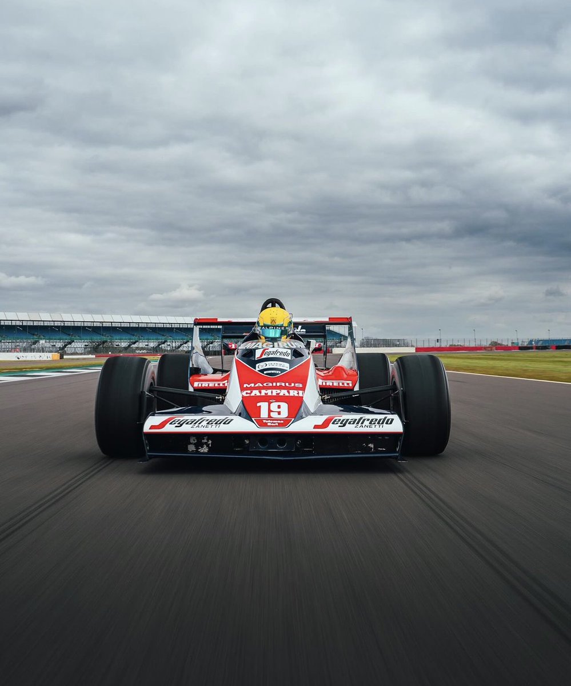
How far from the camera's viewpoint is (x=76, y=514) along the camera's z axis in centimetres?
409

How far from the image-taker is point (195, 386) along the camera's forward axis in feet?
27.4

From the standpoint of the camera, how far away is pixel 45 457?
6316mm

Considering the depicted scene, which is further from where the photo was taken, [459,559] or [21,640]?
[459,559]

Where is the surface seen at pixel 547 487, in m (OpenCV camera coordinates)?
(1.93, 1.07, 4.86)

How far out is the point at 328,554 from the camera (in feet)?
10.7

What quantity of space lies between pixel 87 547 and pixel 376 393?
18.5ft

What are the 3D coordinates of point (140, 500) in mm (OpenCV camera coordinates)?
(-982, 1065, 4465)

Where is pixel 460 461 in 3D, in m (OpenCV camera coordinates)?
(1.58, 1.07, 5.97)

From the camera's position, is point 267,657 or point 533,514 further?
point 533,514

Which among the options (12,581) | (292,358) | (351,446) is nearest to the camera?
(12,581)

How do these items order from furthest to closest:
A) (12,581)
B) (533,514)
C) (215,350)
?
(215,350) > (533,514) > (12,581)

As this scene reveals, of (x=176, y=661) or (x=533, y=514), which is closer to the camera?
(x=176, y=661)

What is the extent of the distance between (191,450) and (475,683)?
12.5ft

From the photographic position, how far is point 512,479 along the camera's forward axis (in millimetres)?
5172

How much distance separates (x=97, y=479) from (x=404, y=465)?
102 inches

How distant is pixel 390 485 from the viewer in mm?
4918

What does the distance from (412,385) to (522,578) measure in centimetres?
323

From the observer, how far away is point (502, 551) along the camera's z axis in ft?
10.8

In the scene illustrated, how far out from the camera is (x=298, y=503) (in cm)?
435

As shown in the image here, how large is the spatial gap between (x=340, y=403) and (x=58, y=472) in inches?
175

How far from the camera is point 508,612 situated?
8.30 feet

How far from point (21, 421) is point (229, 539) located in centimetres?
695
